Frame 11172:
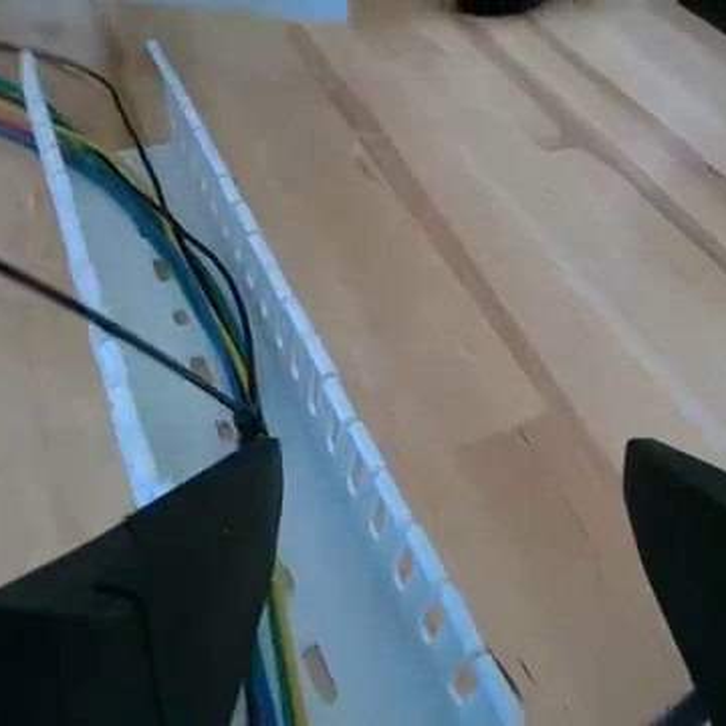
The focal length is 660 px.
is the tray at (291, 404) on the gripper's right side no
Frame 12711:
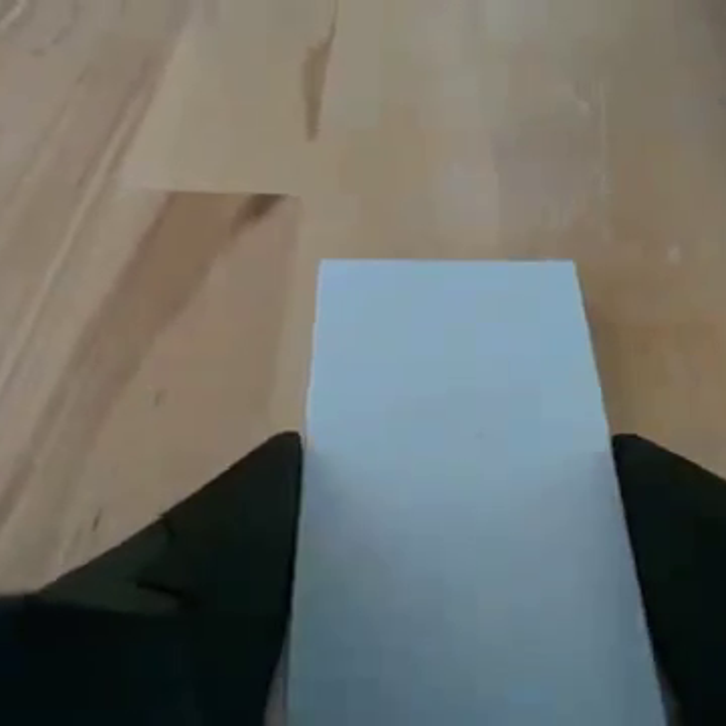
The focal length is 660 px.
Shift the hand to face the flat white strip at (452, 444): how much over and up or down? left: 0.4 cm and up: 0.7 cm
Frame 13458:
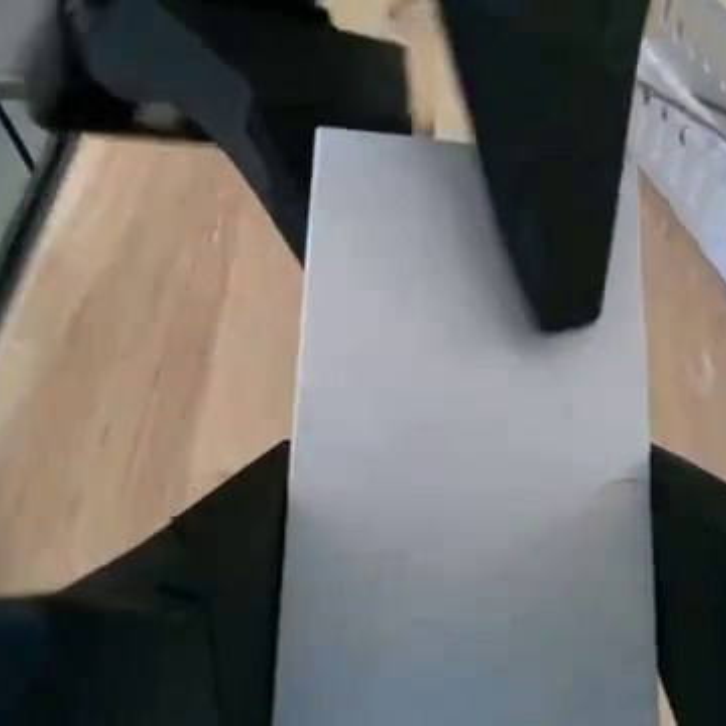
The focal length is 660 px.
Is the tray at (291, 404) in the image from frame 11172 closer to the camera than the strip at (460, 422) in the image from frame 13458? no
